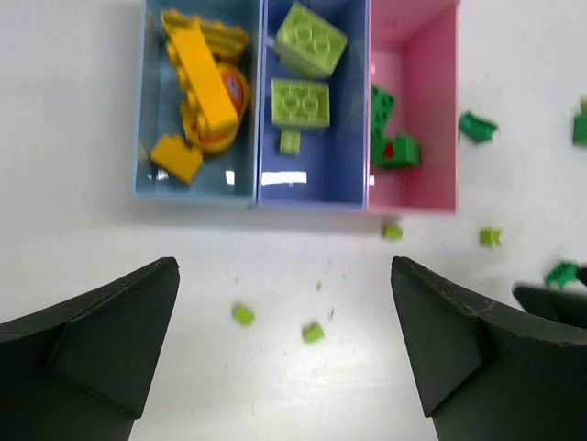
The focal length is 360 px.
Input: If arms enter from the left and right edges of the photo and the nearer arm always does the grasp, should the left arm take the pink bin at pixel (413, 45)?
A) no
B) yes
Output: A) no
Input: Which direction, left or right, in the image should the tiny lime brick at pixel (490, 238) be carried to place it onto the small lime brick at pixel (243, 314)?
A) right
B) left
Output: B) left
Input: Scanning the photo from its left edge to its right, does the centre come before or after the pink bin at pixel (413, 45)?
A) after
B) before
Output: B) before
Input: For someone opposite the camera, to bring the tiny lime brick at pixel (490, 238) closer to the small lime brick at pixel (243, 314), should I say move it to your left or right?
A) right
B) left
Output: A) right
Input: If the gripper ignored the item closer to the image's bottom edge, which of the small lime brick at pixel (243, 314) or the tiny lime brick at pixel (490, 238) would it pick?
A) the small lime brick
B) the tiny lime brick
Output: B) the tiny lime brick
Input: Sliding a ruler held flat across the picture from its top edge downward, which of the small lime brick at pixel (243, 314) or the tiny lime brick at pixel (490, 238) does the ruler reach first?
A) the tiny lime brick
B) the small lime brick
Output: A) the tiny lime brick
